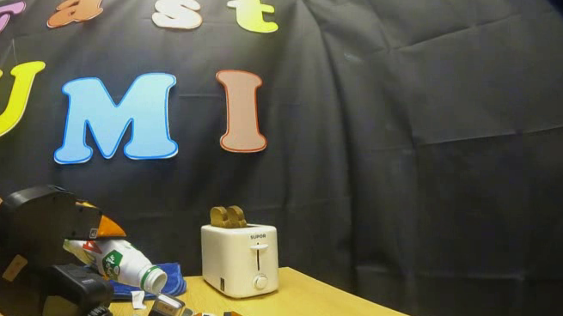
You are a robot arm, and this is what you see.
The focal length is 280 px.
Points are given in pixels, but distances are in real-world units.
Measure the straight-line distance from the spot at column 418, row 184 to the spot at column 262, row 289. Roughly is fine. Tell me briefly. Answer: Approximately 464mm.
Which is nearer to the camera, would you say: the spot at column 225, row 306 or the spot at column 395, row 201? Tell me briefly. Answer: The spot at column 225, row 306, it seems.
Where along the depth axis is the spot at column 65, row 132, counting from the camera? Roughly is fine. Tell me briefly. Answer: Roughly 608mm.
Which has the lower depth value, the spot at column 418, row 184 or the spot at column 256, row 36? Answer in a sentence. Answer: The closer one is the spot at column 418, row 184.
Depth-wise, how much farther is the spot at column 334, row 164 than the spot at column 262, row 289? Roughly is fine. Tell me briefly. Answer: 341mm, approximately.
